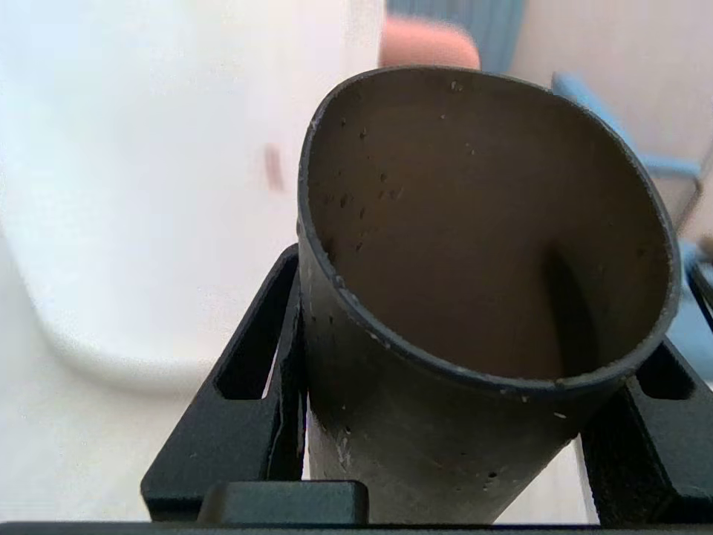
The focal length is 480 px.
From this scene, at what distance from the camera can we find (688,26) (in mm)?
1046

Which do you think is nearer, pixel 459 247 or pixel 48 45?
pixel 459 247

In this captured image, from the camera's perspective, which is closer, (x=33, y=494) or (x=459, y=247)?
(x=459, y=247)

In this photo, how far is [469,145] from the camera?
125 millimetres

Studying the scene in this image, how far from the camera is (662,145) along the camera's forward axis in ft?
3.930

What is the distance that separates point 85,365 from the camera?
321 millimetres

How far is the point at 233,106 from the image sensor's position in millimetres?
211

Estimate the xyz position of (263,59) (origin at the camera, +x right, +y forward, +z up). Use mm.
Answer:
(-38, 205, 86)

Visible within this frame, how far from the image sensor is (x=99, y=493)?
0.833 feet

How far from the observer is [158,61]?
0.196 meters

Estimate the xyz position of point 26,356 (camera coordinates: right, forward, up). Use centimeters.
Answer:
(-21.2, 32.9, -5.7)

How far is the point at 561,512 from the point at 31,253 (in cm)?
31.8

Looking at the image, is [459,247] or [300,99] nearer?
[459,247]

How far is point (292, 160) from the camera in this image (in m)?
0.236

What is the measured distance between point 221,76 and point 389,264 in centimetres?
11.2

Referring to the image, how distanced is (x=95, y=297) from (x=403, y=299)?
203 millimetres

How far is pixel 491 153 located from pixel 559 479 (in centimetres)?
21.6

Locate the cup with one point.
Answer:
(445, 446)
